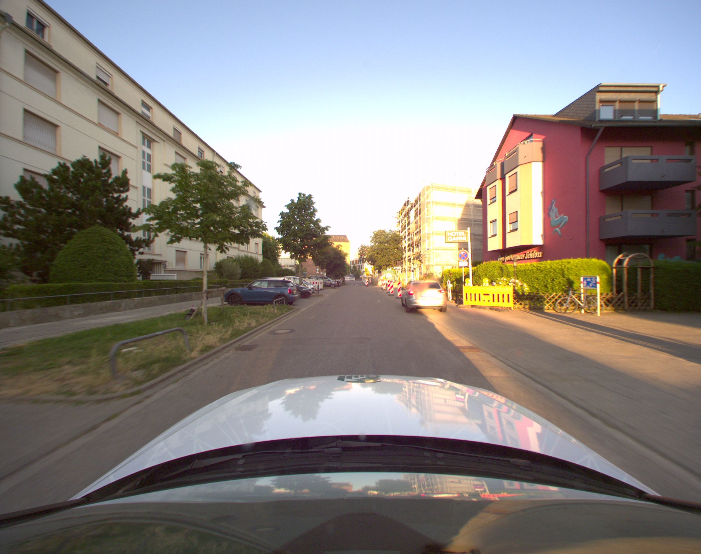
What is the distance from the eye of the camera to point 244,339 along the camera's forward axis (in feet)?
22.1

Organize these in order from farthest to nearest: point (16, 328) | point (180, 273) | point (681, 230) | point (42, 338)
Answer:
point (180, 273) → point (681, 230) → point (16, 328) → point (42, 338)

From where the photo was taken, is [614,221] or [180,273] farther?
[180,273]

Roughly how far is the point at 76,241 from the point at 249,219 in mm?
9684

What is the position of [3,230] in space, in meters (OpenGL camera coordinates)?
(-15.07, 1.90, -11.25)

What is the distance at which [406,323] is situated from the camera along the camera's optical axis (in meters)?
9.13

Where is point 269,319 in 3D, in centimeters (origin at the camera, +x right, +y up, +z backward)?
(-311, -156, -951)

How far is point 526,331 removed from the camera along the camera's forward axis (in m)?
7.36

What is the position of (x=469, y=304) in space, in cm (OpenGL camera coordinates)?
(558, -140, -1282)

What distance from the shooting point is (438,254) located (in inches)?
1337

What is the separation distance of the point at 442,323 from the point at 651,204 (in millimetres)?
16284

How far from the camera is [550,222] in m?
17.3

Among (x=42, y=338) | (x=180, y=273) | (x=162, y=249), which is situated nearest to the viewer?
(x=42, y=338)

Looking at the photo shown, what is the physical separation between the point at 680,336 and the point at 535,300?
7210 millimetres

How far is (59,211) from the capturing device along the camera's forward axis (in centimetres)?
1255

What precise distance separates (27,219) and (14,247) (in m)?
1.71

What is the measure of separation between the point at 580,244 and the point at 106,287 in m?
23.4

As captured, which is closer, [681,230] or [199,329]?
[199,329]

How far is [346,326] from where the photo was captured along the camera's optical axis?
829cm

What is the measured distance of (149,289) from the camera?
1248cm

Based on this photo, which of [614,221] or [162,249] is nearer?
[614,221]

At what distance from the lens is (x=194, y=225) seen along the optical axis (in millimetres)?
8130

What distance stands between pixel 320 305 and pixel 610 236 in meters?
16.5
